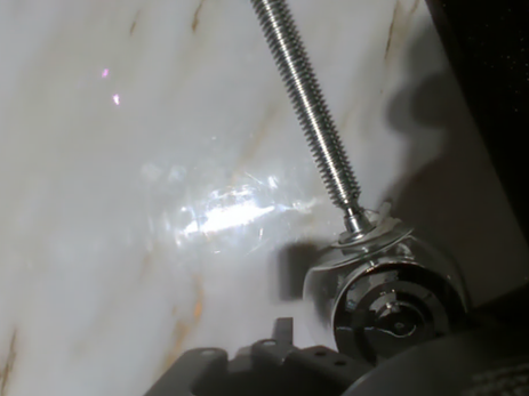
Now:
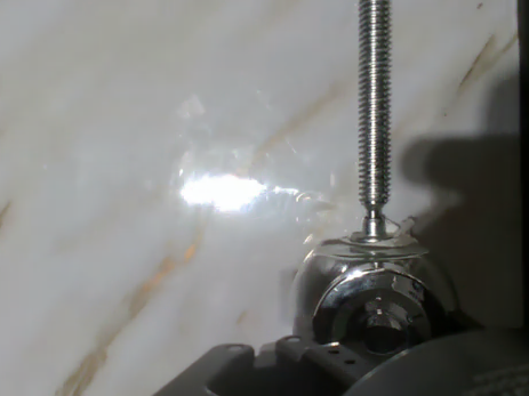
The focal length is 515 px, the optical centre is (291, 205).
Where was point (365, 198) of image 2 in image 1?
[337, 199]
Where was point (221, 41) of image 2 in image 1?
[149, 105]
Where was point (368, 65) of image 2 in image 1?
[292, 75]
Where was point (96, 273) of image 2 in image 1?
[120, 362]
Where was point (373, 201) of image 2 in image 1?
[345, 200]
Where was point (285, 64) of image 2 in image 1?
[216, 102]
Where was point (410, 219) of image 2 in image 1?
[386, 202]
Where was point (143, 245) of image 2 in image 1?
[153, 320]
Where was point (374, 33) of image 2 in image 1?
[286, 43]
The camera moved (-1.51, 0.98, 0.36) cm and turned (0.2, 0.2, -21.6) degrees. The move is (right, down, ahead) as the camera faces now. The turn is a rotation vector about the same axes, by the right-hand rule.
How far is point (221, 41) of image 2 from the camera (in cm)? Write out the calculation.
Same point in image 1: (149, 105)
Lens distortion: small
Corrected for the turn = (149, 105) rotated by (-0.2, -0.2, 21.6) degrees = (194, 61)
Shift in x = 194 - 221 = -27 px
Pixels from centre = 194 - 291 = -97 px
Depth = (focal length * move right - pixels from centre * move ahead) / shift = (515 * (-1.51) - (-97) * 0.36) / (-27) = (-777.65 - (-34.92)) / (-27) = -742.73 / (-27) = 27.5 cm
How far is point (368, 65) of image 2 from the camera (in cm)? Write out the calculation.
Same point in image 1: (292, 75)
Lens distortion: small
Corrected for the turn = (292, 75) rotated by (-0.2, -0.2, 21.6) degrees = (338, 86)
Shift in x = 338 - 368 = -30 px
Pixels from centre = 338 - 291 = 47 px
Depth = (focal length * move right - pixels from centre * move ahead) / shift = (515 * (-1.51) - 47 * 0.36) / (-30) = (-777.65 - 16.92) / (-30) = -794.57 / (-30) = 26.5 cm
